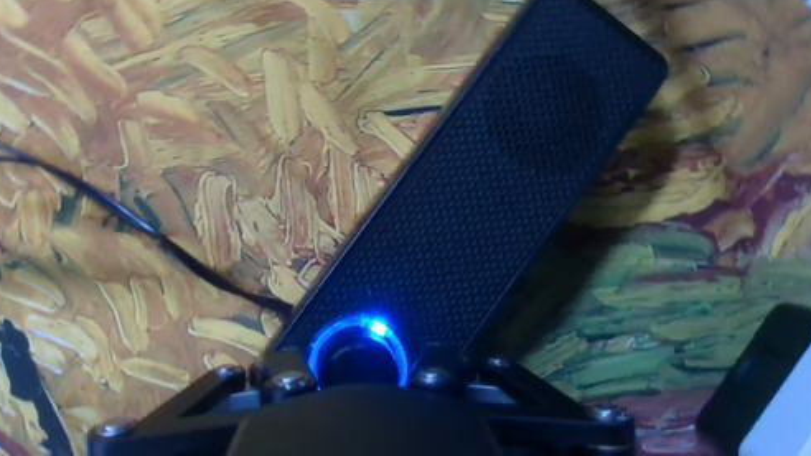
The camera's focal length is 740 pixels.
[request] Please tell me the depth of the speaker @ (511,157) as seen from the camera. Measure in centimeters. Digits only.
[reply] 26.5
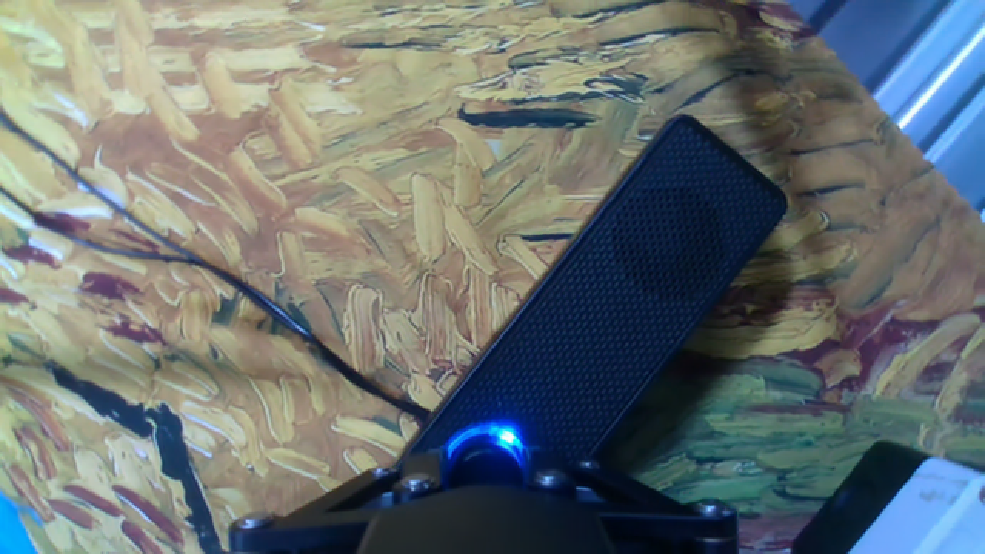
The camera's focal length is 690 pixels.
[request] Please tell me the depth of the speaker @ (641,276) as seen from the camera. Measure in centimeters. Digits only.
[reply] 26.6
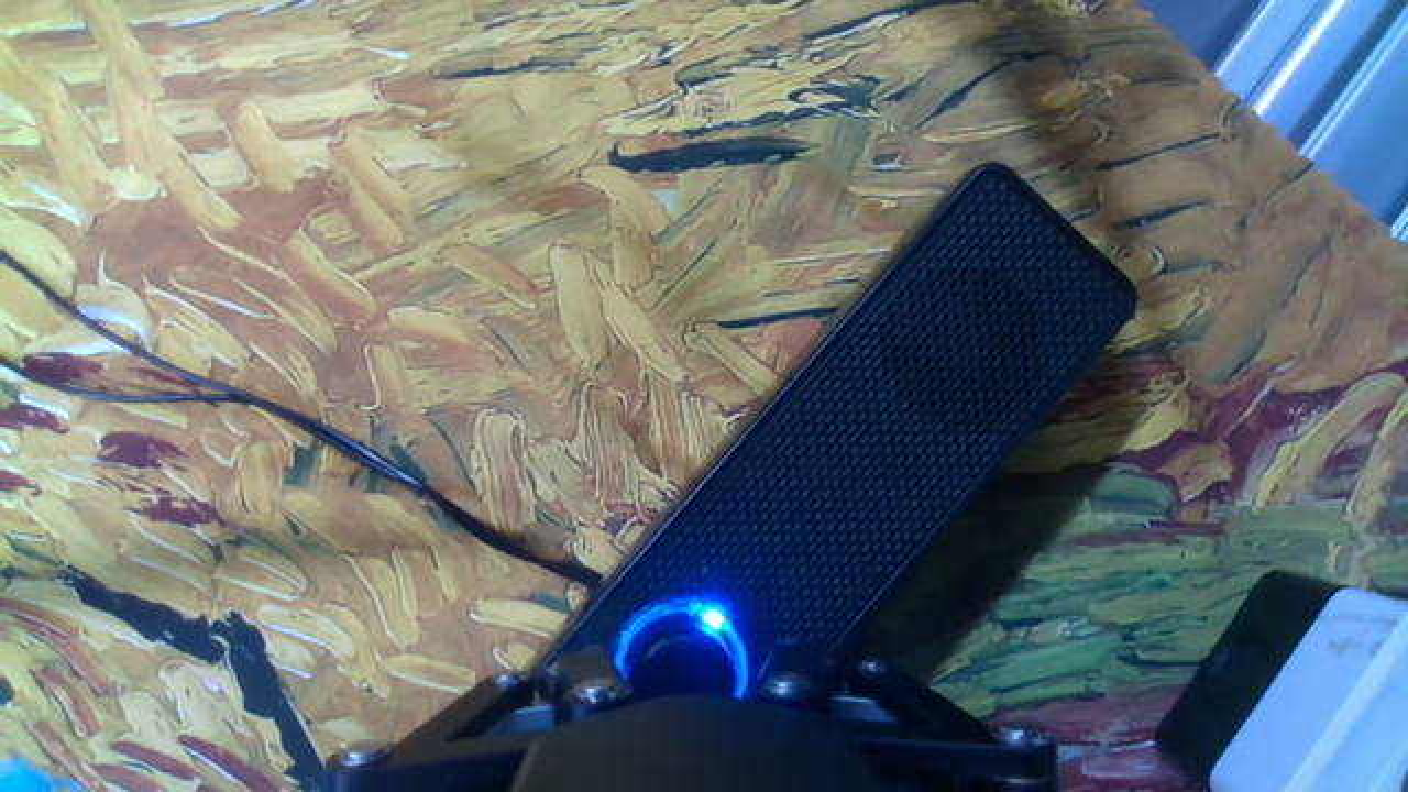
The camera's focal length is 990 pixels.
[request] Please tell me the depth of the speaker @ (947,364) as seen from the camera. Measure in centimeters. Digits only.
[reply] 26.5
